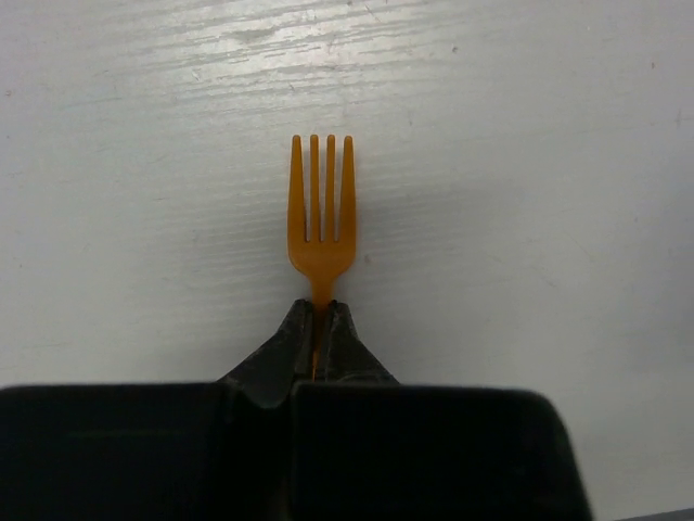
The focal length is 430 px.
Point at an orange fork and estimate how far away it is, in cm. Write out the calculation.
Position in the image: (321, 257)
Endpoints: (287, 248), (355, 248)
Span in the image = 355 - 287 = 68 px
Physical span ~ 2.2 cm
Distance = focal length * physical span / span in the image = 430 * 2.2 / 68 = 13.9 cm
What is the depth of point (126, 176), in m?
0.13
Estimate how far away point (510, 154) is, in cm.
13.9
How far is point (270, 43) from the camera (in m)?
0.13
